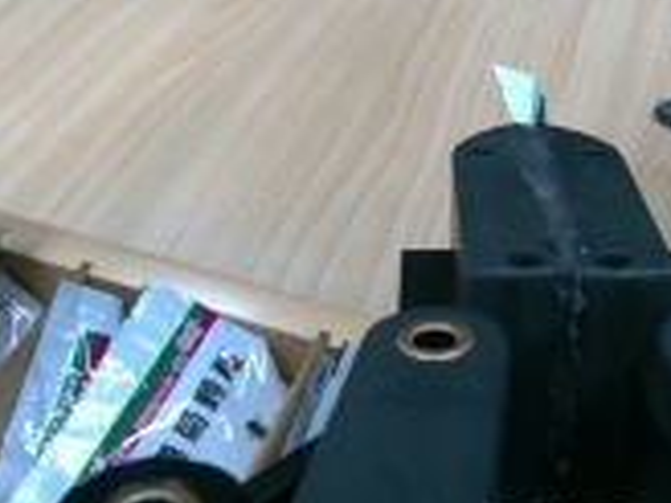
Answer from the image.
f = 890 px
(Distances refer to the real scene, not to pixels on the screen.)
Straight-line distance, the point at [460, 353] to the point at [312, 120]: thirty-three centimetres.
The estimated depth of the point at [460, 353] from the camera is eight centimetres.
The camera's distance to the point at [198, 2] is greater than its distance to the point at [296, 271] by twelve centimetres.
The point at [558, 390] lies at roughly nine centimetres from the camera.
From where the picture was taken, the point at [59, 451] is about twenty-one centimetres away.
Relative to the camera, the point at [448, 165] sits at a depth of thirty-eight centimetres.
